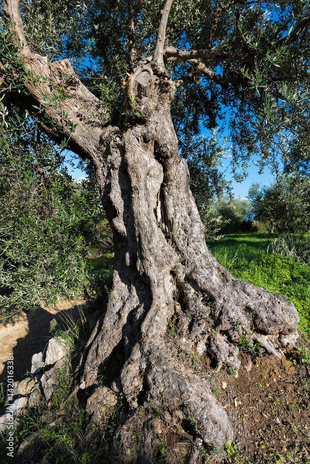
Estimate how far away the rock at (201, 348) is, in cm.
332.8
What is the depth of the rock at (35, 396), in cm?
363.7
